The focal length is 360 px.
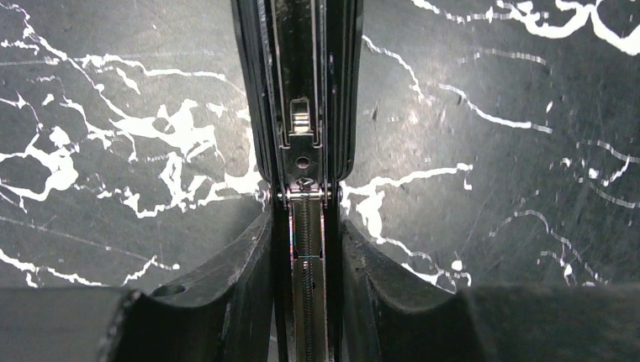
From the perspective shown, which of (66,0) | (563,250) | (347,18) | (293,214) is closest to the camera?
(347,18)

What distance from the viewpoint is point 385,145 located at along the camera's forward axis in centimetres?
15.4

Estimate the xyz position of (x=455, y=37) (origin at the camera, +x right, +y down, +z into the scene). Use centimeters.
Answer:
(5.7, -6.1, 15.3)

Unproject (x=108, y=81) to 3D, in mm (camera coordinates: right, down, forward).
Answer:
(-85, -40, 143)

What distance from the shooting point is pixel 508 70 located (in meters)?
0.156

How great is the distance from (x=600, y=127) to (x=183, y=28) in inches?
7.21

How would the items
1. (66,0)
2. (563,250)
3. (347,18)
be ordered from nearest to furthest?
(347,18) < (66,0) < (563,250)

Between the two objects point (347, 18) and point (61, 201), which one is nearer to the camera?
point (347, 18)

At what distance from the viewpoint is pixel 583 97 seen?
16.0cm

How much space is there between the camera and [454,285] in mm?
160

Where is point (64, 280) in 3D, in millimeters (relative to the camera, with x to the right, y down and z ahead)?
(-105, 41, 146)

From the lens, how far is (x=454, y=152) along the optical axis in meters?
0.156

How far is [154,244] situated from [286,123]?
8.5 centimetres

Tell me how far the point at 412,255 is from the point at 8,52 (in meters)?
0.183

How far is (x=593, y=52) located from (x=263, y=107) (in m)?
0.151

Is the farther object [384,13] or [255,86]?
[384,13]

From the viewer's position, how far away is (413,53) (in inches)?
6.00

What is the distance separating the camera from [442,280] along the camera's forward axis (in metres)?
0.159

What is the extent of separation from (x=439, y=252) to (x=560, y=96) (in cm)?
8.6

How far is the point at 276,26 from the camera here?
9.2 cm

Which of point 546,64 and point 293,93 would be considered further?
point 546,64

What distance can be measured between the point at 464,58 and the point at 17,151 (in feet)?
0.615

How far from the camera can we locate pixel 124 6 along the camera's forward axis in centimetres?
14.2
